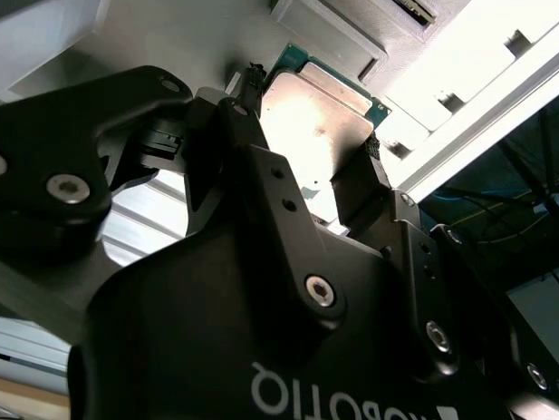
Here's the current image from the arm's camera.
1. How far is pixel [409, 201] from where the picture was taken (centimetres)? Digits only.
13.5
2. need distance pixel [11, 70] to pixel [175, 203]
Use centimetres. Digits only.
16.1
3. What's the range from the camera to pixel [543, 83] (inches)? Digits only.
7.6
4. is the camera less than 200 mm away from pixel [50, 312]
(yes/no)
yes
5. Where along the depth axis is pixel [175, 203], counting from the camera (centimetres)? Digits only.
27.8
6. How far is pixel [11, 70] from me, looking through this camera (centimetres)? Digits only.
12.3
